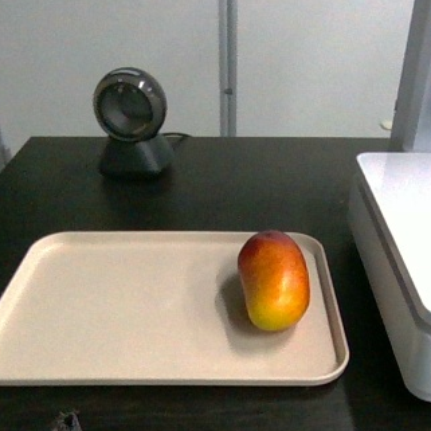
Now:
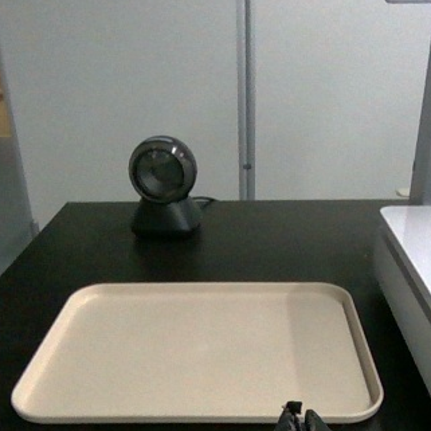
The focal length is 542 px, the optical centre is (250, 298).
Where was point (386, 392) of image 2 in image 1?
[351, 354]
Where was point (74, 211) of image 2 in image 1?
[39, 147]
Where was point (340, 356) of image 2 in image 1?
[308, 313]
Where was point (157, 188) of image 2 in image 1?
[124, 126]
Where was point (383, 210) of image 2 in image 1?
[360, 156]
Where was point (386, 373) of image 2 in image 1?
[353, 333]
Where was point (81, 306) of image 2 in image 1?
[42, 258]
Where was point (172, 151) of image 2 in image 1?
[139, 85]
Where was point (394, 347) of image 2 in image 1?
[364, 303]
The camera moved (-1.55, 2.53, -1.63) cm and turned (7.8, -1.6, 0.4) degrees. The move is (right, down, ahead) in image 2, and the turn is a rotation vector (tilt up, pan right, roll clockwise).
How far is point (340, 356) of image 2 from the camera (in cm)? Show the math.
In image 1: (308, 313)
Lens distortion: small
Without the rotation = (308, 313) rotated by (-7.8, 1.6, -0.4) degrees = (325, 387)
Parallax in y = 387 - 356 = 31 px
Pixels from centre = 387 - 298 = 89 px
Depth = (focal length * move down - pixels from centre * move ahead) / parallax = (542 * 2.53 - 89 * (-1.63)) / 31 = (1371.26 - (-145.07)) / 31 = 1516.33 / 31 = 48.9 cm
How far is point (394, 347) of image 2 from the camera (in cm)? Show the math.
In image 1: (364, 303)
Lens distortion: small
Without the rotation = (364, 303) rotated by (-7.8, 1.6, -0.4) degrees = (382, 377)
Parallax in y = 377 - 347 = 30 px
Pixels from centre = 377 - 298 = 79 px
Depth = (focal length * move down - pixels from centre * move ahead) / parallax = (542 * 2.53 - 79 * (-1.63)) / 30 = (1371.26 - (-128.77)) / 30 = 1500.03 / 30 = 50.0 cm
